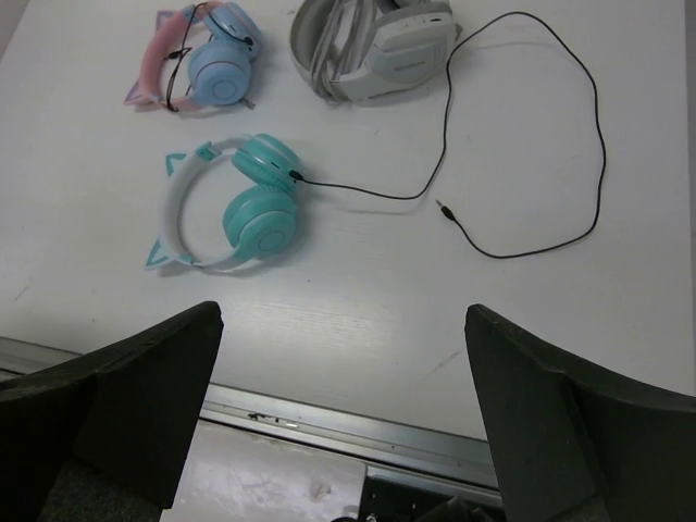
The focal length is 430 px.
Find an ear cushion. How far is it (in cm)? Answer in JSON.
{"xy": [219, 67], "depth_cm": 55.4}
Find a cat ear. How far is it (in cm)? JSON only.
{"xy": [172, 160], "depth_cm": 60.5}
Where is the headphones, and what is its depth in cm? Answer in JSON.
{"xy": [259, 225], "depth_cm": 47.0}
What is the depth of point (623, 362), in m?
0.411
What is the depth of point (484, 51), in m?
0.550
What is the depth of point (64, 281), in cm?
59.6
